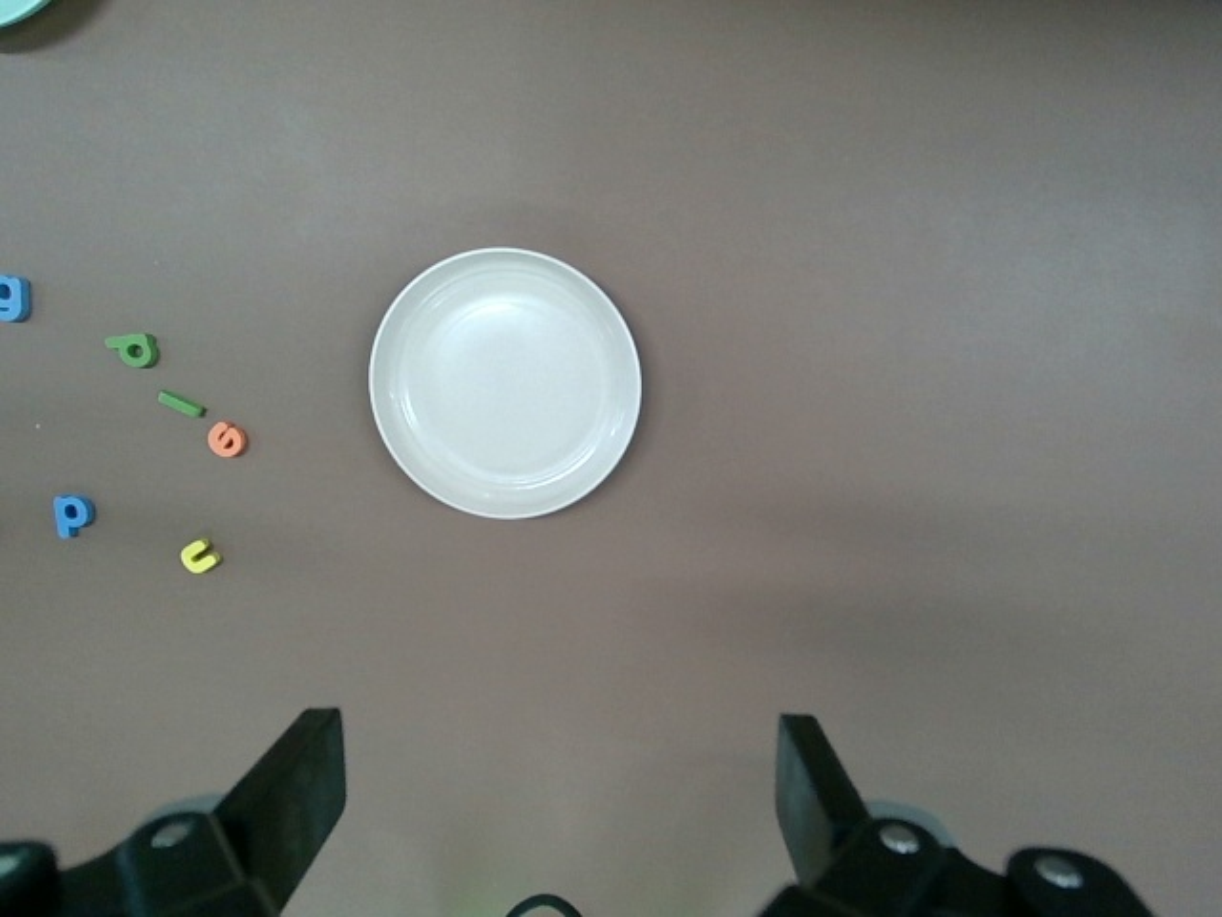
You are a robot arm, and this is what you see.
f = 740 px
Please work out how wide the beige plate is. Use a full sentence.
Width-wise, the beige plate comes in at 0.203 m.
